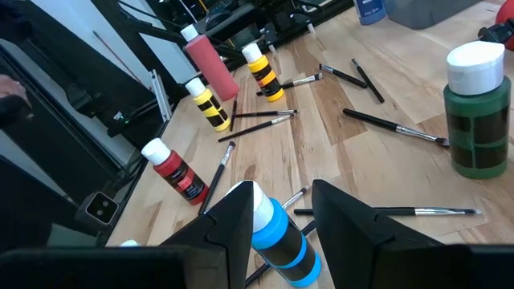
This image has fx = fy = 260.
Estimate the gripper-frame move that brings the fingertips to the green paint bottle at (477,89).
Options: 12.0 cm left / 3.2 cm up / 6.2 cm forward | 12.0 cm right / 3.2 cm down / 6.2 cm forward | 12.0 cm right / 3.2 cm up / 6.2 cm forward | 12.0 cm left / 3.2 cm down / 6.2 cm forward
12.0 cm right / 3.2 cm up / 6.2 cm forward
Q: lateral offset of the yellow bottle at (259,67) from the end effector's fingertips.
1.6 cm left
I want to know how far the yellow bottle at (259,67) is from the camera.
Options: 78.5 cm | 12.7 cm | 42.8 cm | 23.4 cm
42.8 cm
